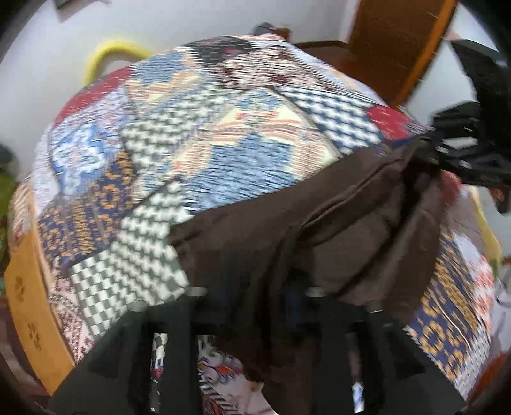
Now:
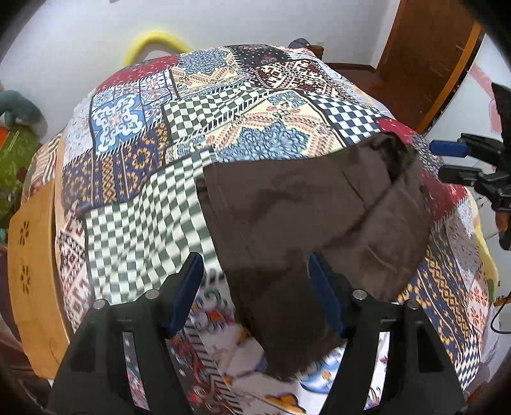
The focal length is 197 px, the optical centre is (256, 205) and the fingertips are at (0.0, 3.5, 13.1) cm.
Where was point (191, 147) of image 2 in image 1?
[158, 180]
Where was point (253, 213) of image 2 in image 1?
[239, 274]
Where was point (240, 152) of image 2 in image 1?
[214, 181]
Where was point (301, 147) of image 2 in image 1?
[284, 163]
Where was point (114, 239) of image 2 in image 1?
[104, 291]
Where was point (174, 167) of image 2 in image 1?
[144, 207]
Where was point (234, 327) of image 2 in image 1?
[243, 376]
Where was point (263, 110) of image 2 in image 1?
[233, 119]
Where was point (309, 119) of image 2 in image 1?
[289, 123]
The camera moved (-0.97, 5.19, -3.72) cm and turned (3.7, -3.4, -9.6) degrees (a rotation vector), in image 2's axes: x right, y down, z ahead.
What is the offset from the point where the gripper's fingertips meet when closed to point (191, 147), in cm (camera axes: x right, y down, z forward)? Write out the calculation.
In image 1: (158, 180)
Lens distortion: small
With the camera's turn undone = (158, 180) rotated by (-3.7, 3.4, 9.6) degrees = (177, 179)
Disparity in y = 179 − 147 = 32 px
Pixels from centre = 179 − 205 = -26 px
Depth = (focal length × move down − pixels from centre × move ahead) ÷ disparity = (197 × 5.19 − (-26) × (-3.72)) ÷ 32 = (1022.43 − 96.72) ÷ 32 = 925.71 ÷ 32 = 28.9 cm
Right of the camera ≈ -10.2 cm
Down from the camera ≈ -9.1 cm
Offset = (right, down, depth) − fingertips = (-10.2, -9.1, 28.9) − (0.0, 3.5, 13.1) = (-10.2, -12.6, 15.8) cm
Between the fingers? no
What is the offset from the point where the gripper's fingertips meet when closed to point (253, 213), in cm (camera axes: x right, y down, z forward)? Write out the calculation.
In image 1: (239, 274)
Lens distortion: small
With the camera's turn undone = (239, 274) rotated by (-3.7, 3.4, 9.6) degrees = (238, 285)
Disparity in y = 285 − 213 = 72 px
Pixels from centre = 285 − 205 = 80 px
Depth = (focal length × move down − pixels from centre × move ahead) ÷ disparity = (197 × 5.19 − 80 × (-3.72)) ÷ 72 = (1022.43 − (-297.6)) ÷ 72 = 1320.03 ÷ 72 = 18.3 cm
Right of the camera = (x − centre x) × depth ÷ focal length = (253 − 256) × 18.3 ÷ 197 = -0.3 cm
Down from the camera = (y − centre y) × depth ÷ focal length = (213 − 205) × 18.3 ÷ 197 = 0.7 cm
Offset = (right, down, depth) − fingertips = (-0.3, 0.7, 18.3) − (0.0, 3.5, 13.1) = (-0.3, -2.8, 5.2) cm
Between the fingers? no
